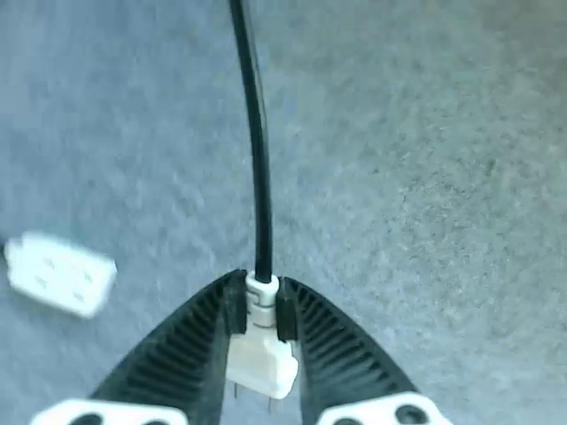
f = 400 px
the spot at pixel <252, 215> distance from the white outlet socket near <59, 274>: 114 mm.
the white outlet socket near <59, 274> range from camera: 226 mm.
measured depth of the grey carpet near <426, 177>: 269 mm.
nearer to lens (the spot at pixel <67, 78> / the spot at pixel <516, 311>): The spot at pixel <67, 78>.
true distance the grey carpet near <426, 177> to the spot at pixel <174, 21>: 187 mm.
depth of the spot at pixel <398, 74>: 263 mm.
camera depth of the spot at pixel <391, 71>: 262 mm.
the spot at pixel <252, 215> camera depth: 253 mm.
